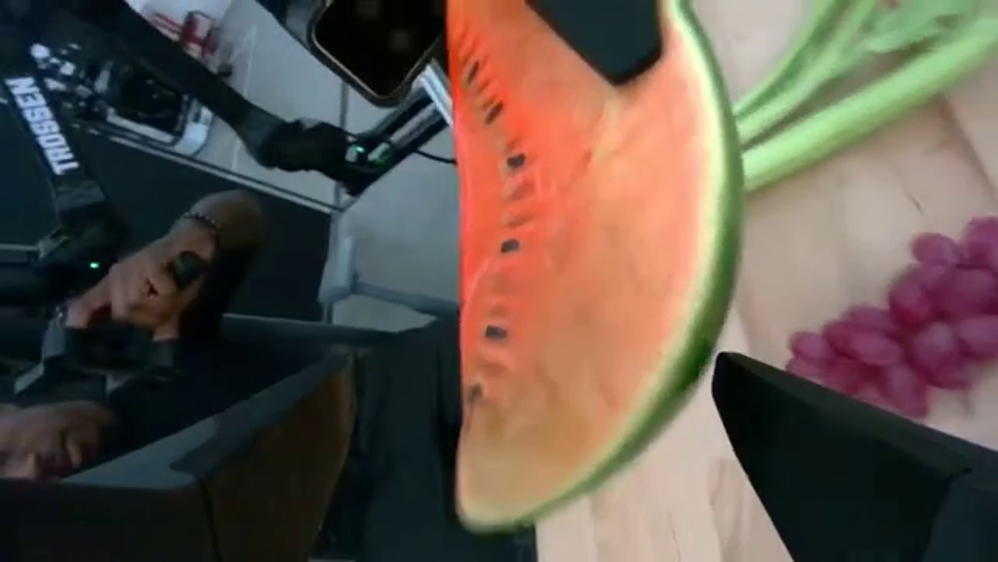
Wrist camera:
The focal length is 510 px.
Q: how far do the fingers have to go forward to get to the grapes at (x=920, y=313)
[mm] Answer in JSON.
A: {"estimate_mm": 120}
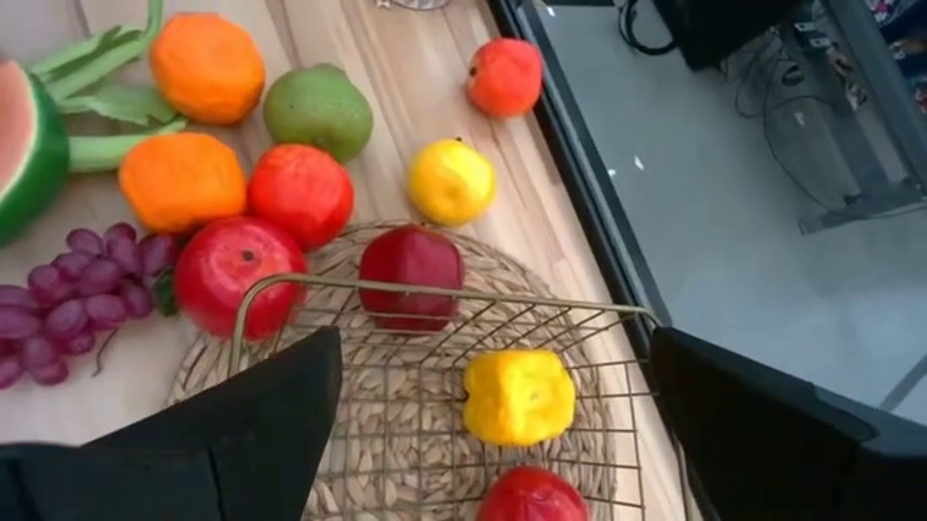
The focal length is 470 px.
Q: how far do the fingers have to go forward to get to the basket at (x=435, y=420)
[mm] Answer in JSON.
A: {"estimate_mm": 213}
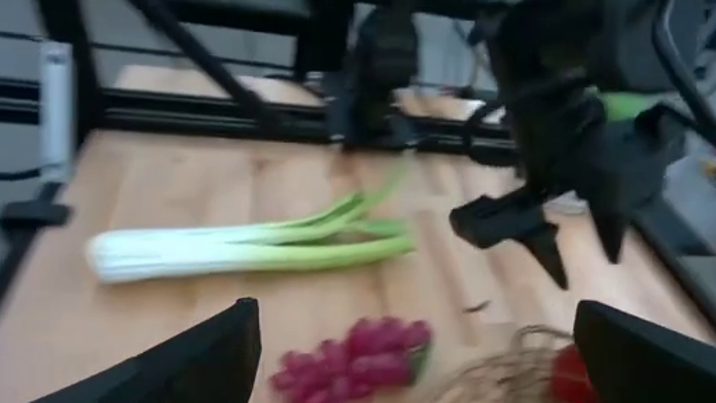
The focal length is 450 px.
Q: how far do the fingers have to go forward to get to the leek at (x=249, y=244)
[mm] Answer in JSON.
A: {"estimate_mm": 307}
